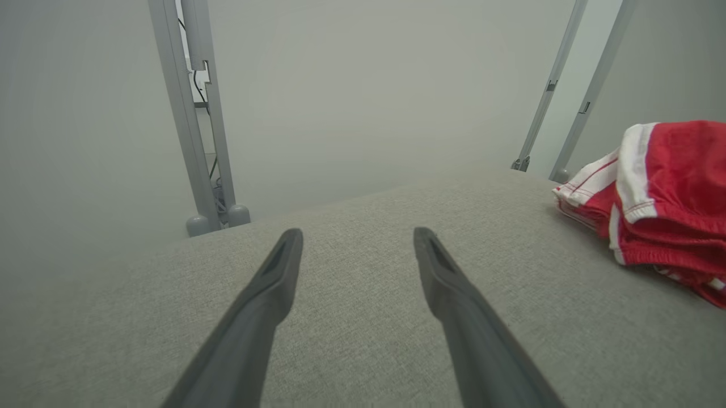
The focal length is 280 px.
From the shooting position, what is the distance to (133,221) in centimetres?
47.4

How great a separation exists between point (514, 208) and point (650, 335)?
0.640ft

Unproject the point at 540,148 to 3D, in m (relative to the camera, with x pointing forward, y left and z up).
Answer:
(1.034, -0.672, 0.253)

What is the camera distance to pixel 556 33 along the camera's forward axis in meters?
0.805

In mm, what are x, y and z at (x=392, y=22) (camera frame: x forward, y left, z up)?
(550, -62, 389)

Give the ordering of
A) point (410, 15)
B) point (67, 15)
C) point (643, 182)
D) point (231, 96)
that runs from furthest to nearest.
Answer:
point (410, 15), point (231, 96), point (67, 15), point (643, 182)

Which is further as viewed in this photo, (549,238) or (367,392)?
(549,238)

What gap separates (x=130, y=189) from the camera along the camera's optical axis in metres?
0.450

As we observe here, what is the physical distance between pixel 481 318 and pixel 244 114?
1.751ft

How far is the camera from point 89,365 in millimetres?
154

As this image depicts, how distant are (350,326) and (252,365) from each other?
0.440 feet

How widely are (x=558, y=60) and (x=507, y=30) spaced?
11.64 inches

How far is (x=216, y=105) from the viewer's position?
46.7cm

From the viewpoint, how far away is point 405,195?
0.405m

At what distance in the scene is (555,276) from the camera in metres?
0.246

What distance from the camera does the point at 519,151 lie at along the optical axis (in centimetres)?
101.2

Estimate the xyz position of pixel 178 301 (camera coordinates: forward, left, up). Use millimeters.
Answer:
(201, 135, -63)

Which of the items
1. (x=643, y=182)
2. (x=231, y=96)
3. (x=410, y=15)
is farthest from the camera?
(x=410, y=15)

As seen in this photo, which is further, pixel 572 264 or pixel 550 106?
pixel 550 106

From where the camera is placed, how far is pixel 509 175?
19.58 inches

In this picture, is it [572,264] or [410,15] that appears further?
[410,15]

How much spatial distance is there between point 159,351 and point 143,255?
0.131 metres

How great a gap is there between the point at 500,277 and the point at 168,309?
262 mm
